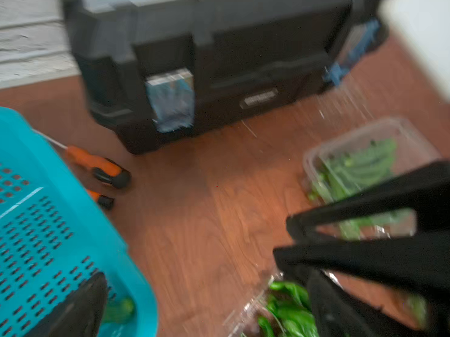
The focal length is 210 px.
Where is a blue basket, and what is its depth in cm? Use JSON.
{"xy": [19, 236], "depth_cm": 25.1}
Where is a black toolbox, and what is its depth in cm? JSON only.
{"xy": [255, 32], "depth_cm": 20.0}
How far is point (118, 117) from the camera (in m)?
0.207
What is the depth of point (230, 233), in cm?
27.6
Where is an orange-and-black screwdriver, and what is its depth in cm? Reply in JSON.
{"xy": [105, 169], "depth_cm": 26.4}
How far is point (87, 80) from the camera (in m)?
0.188
